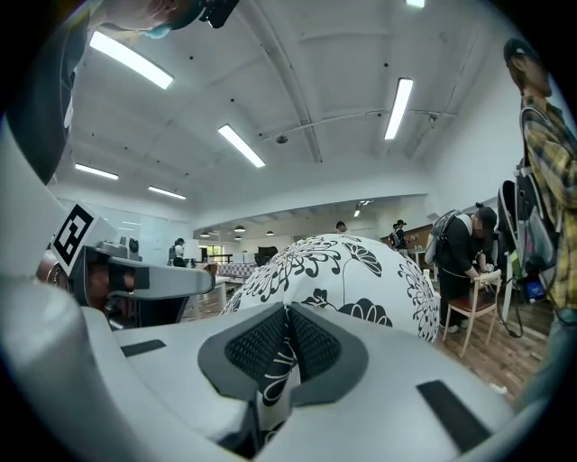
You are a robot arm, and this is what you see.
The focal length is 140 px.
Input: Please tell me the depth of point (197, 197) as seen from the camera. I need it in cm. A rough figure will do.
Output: Estimated at 509 cm.
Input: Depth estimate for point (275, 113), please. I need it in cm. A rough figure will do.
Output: 214 cm or so.
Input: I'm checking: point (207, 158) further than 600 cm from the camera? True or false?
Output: false
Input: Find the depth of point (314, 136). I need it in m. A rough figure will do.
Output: Maybe 2.52 m.
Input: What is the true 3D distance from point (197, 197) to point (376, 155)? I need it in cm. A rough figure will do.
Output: Estimated: 663 cm.
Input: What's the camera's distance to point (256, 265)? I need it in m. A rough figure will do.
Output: Close to 2.74 m.
